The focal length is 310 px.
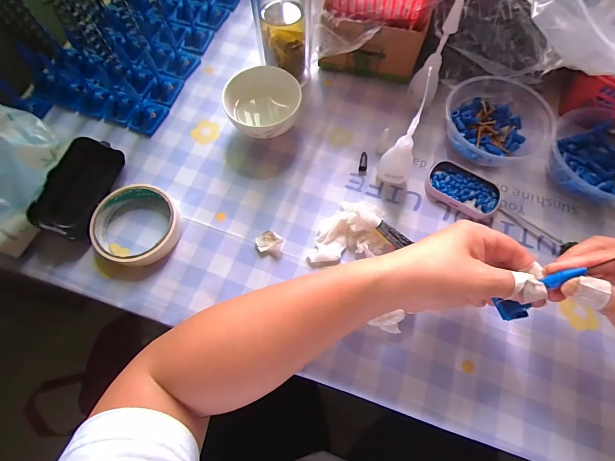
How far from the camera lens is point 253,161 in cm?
38.1

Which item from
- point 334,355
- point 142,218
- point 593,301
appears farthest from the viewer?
point 142,218

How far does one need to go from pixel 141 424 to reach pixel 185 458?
3.8 centimetres

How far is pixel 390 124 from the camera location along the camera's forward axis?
1.309 ft

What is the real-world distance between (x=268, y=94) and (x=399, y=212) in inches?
8.03

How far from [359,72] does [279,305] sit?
345 millimetres

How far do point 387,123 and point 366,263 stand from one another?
22.8 cm

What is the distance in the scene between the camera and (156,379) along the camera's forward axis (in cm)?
23.0

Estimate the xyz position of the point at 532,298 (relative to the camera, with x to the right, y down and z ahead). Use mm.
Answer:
(172, 52, 239)

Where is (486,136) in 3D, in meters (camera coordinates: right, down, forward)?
(0.213, -0.113, 0.375)

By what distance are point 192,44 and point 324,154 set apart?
253mm

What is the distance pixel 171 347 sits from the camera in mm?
239

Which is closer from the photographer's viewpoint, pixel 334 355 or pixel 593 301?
pixel 593 301

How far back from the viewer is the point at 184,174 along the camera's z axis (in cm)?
37.3

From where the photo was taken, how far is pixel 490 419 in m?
0.279

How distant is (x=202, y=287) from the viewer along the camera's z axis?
1.046 ft

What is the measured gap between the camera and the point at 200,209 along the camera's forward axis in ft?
1.159

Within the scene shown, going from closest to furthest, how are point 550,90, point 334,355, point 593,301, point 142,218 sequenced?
1. point 593,301
2. point 334,355
3. point 142,218
4. point 550,90

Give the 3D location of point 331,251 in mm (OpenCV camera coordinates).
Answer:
(25, 22, 325)

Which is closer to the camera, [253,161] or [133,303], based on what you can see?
[133,303]

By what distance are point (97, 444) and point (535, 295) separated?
0.322 m

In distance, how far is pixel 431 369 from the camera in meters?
0.293

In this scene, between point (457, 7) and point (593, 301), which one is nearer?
point (593, 301)
